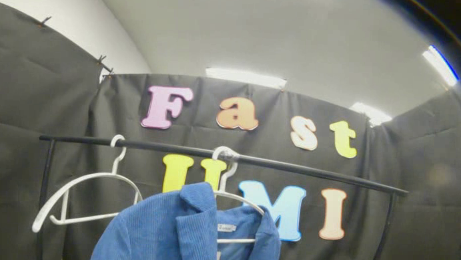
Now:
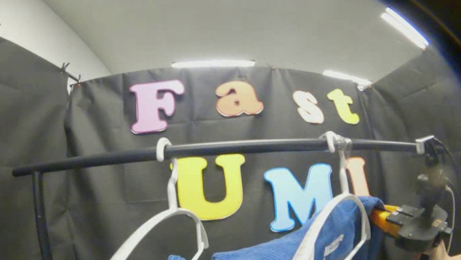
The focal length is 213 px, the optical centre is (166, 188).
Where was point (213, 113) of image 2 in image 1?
[212, 123]
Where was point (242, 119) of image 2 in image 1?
[236, 132]
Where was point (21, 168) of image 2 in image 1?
[45, 135]
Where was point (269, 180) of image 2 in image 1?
[242, 189]
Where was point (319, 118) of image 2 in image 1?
[311, 145]
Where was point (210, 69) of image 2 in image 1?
[223, 82]
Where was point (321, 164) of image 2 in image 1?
[297, 187]
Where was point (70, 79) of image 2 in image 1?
[104, 70]
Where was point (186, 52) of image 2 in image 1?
[222, 60]
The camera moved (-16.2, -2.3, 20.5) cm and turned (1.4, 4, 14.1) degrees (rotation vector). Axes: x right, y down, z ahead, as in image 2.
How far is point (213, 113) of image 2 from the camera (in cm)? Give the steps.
In image 1: (212, 123)
Lens distortion: too large to triangulate
Estimated depth ≈ 100.5 cm
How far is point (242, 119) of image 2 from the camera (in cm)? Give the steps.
In image 1: (236, 132)
Lens distortion: too large to triangulate
Estimated depth ≈ 99.0 cm
